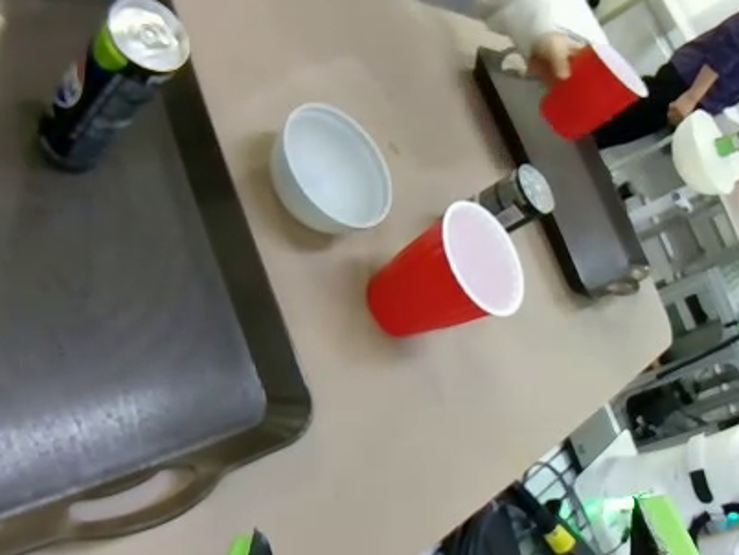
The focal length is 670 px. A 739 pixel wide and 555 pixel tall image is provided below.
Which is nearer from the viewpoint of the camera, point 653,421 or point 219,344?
point 219,344

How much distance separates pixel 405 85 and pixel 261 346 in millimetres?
417

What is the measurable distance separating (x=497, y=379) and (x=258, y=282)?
0.30 m

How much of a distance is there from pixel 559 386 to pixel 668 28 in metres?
3.83

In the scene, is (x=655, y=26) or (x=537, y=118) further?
(x=655, y=26)

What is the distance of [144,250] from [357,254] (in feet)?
0.68

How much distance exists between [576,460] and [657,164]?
3.03 meters

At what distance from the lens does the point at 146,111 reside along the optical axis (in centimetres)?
46.6

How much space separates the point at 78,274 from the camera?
38.2 centimetres

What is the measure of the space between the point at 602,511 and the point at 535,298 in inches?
15.78

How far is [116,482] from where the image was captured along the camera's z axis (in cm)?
35.2

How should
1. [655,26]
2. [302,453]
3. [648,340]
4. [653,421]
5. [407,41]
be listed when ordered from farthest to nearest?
[655,26]
[653,421]
[648,340]
[407,41]
[302,453]

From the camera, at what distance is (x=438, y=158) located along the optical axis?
0.74 meters

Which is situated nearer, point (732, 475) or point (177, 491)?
point (177, 491)

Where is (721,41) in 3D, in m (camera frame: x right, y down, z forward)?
(1.363, -0.931, 2.243)

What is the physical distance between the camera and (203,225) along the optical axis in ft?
1.53

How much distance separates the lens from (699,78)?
2.29 metres

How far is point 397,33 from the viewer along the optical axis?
30.94 inches

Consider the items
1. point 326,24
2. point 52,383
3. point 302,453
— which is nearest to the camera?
point 52,383

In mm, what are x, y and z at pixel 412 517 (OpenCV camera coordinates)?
(32, 188, 501)

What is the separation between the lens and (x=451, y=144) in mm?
774

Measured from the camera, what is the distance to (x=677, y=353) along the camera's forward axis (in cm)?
249.5

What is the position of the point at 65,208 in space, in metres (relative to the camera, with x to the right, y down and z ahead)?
(-0.193, -0.043, 0.391)
